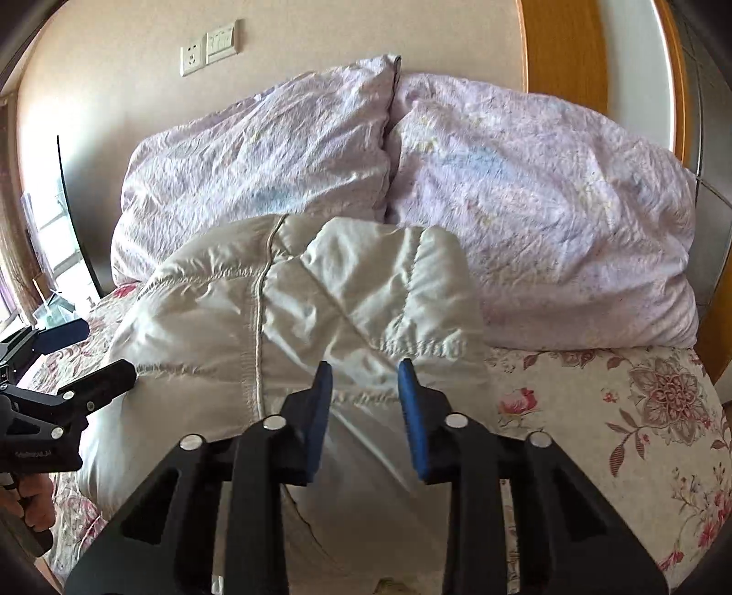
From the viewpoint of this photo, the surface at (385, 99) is 31.1 centimetres away.
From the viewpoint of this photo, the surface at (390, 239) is 20.1 centimetres away.
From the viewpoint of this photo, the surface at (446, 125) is 28.4 centimetres away.
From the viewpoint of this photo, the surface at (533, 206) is 26.1 centimetres away.
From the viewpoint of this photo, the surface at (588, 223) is 23.3 centimetres away.
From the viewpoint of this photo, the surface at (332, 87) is 32.1 centimetres away.
